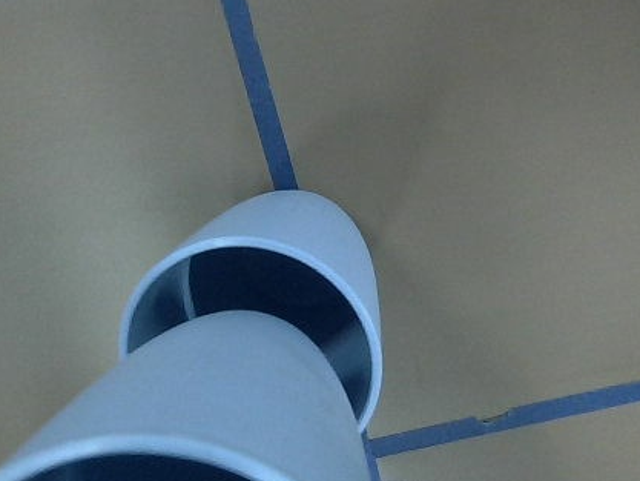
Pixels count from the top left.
The spot at pixel (567, 478) and the spot at pixel (424, 205): distance (centimeters)?

14.2

What distance is the spot at pixel (458, 412) from the camera at (centimeters)?

31.7

Which is at a greater distance from the camera, the spot at pixel (226, 229) or the spot at pixel (366, 129)?

spot at pixel (366, 129)

am i right that the spot at pixel (567, 478) is further from camera than the spot at pixel (255, 226)

yes

How far away does the spot at pixel (424, 205) sit from the point where this was shot (centimeters)?

29.9

depth of the spot at pixel (246, 371)
Use centimeters.

14.7

